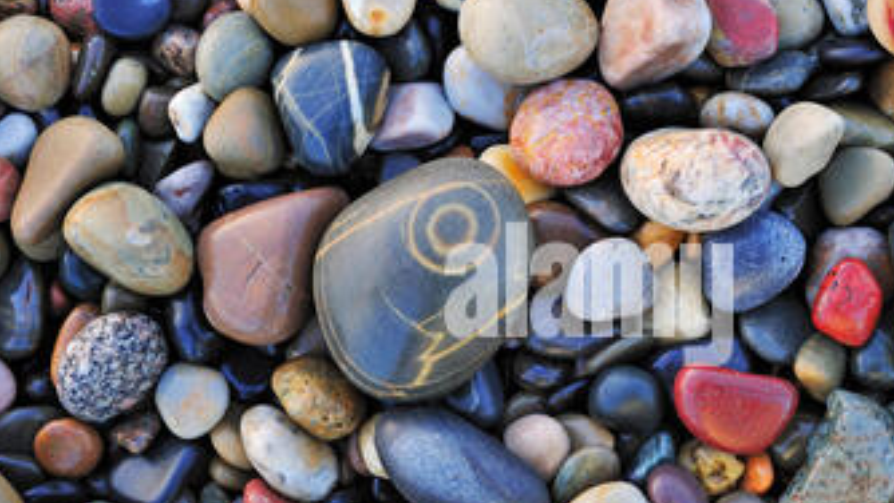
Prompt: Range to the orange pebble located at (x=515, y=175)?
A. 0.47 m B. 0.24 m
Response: A. 0.47 m

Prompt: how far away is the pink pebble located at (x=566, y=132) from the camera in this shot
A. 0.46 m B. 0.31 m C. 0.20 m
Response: A. 0.46 m

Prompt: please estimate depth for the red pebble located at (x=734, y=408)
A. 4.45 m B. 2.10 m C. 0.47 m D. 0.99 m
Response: C. 0.47 m

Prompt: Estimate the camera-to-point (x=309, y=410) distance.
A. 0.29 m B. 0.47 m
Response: B. 0.47 m

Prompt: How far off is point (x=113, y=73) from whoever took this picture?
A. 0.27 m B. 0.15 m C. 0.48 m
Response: C. 0.48 m

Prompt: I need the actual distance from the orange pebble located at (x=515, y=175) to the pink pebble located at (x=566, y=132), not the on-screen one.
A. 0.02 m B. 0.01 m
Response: A. 0.02 m

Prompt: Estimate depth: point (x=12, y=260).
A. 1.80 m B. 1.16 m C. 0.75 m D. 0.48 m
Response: D. 0.48 m

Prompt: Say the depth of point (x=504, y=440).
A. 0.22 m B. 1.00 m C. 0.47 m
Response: C. 0.47 m

